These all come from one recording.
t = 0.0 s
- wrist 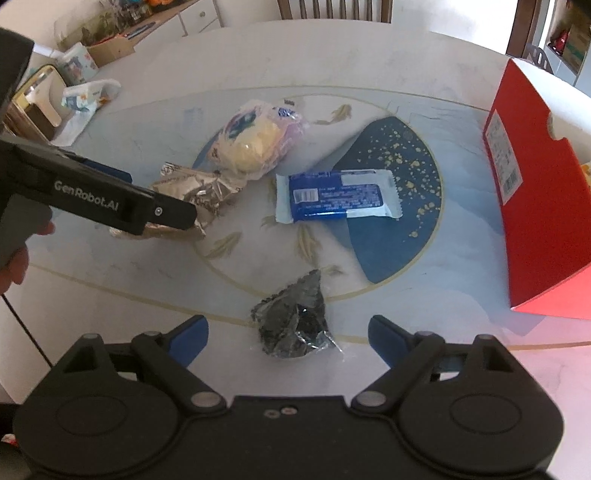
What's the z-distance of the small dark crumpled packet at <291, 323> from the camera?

16.1 centimetres

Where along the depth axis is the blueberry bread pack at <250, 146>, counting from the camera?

22.6 centimetres

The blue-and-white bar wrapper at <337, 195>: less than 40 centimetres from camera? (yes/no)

Yes

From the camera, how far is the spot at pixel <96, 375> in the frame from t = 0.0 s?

5.3 centimetres

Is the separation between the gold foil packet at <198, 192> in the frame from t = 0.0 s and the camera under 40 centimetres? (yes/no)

Yes

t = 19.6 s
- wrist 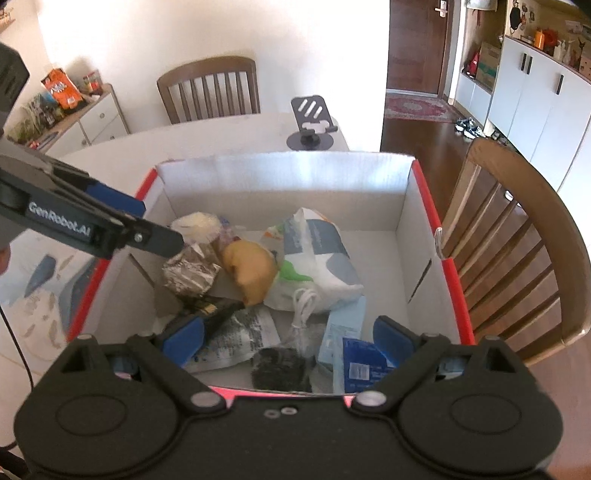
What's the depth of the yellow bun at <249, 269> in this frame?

25.5 centimetres

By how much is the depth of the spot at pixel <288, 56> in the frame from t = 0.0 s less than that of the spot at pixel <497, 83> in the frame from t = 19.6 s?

116.4 centimetres

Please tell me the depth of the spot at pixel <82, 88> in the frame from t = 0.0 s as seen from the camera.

34.2 centimetres

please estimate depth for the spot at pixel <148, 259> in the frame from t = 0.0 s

23.0 centimetres

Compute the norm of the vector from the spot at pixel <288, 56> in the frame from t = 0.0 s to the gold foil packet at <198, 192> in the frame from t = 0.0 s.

30.9 centimetres

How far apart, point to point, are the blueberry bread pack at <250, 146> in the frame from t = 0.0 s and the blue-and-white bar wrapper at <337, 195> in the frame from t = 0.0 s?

8.3 centimetres

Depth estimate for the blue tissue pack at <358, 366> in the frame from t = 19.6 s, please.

19.0 centimetres

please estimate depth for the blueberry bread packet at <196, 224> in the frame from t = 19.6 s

27.0 centimetres

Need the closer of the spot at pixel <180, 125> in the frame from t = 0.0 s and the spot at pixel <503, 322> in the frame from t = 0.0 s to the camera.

The spot at pixel <503, 322> in the frame from t = 0.0 s

